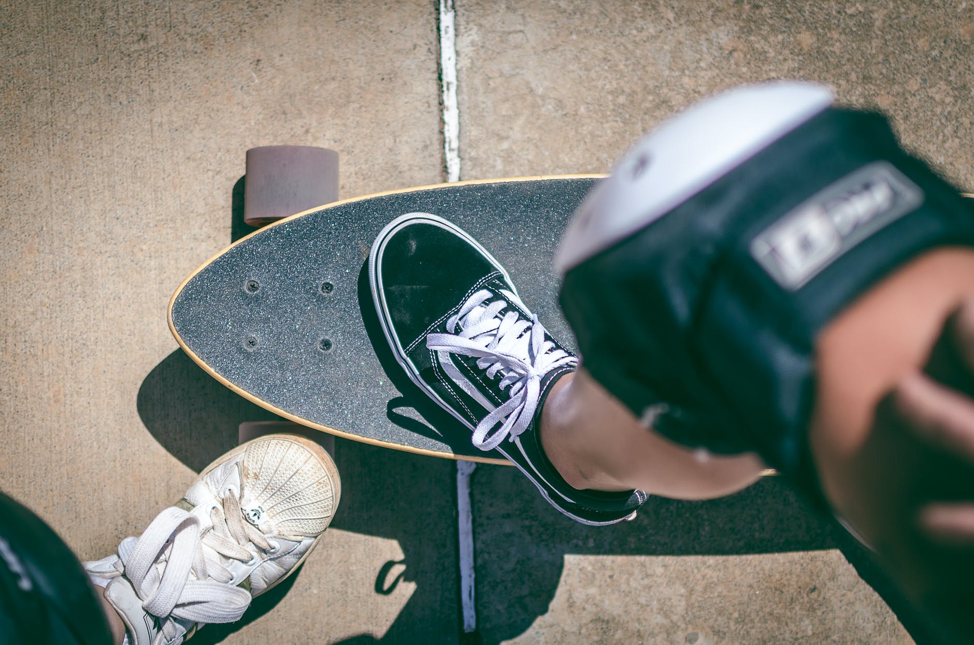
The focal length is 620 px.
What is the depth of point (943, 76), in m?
0.529
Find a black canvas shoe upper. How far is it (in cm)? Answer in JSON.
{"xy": [477, 350], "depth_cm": 41.8}
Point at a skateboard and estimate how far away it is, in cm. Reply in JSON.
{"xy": [329, 313], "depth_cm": 45.9}
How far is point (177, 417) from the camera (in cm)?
47.8
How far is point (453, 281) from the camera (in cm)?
45.6
